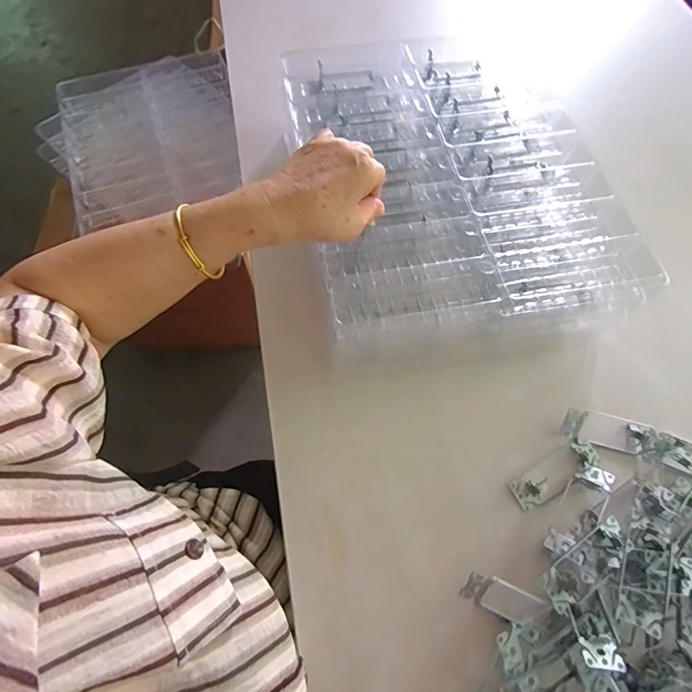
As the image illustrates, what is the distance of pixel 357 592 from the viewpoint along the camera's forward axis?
1.274ft

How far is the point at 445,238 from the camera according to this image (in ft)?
1.490

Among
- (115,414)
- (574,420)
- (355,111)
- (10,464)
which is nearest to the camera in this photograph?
(10,464)

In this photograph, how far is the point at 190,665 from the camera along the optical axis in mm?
217

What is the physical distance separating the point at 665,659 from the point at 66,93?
1.220 m

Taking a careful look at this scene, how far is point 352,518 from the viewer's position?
42.1cm

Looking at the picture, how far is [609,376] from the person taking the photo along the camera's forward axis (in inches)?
19.27

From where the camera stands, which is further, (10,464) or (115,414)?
(115,414)

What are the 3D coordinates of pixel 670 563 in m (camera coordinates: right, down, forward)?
(0.298, 0.199, 0.371)

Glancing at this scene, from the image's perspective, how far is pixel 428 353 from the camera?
1.598ft

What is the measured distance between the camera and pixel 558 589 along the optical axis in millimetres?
360

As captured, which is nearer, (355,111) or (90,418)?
(90,418)

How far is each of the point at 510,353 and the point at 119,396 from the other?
99.9 centimetres

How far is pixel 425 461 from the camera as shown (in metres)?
0.448

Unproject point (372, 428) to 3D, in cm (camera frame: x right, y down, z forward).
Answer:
(3.0, 9.4, 46.1)

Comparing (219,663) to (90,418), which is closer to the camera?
(219,663)

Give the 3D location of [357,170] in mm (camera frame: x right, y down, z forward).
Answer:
(10, -147, 339)

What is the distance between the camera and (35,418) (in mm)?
216

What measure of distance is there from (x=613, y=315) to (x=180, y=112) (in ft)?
2.751

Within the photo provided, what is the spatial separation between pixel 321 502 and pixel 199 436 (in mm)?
841

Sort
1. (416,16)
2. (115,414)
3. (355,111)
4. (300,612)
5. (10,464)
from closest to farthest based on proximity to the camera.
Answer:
(10,464) → (300,612) → (355,111) → (416,16) → (115,414)

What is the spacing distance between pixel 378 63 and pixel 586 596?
678 millimetres

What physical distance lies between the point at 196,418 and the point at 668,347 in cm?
107.5
